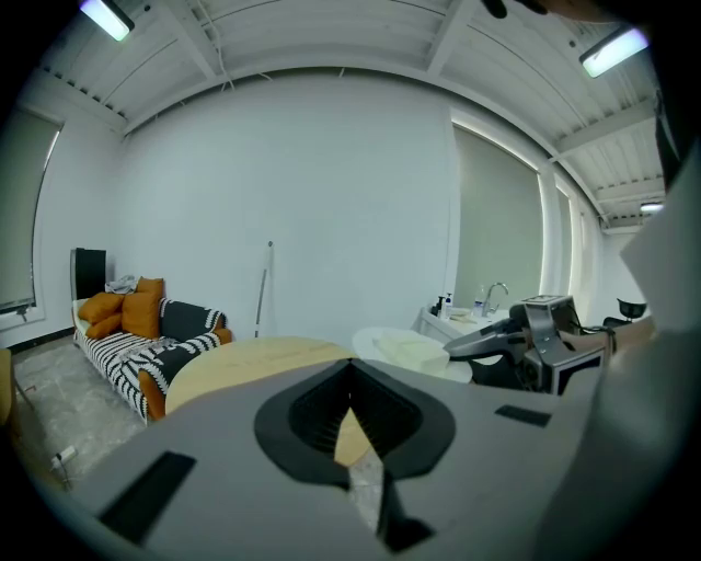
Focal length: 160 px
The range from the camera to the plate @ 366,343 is 20.2 centimeters.
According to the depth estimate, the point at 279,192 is 91.4 centimeters from the camera.
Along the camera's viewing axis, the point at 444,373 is 16.1 centimeters out.
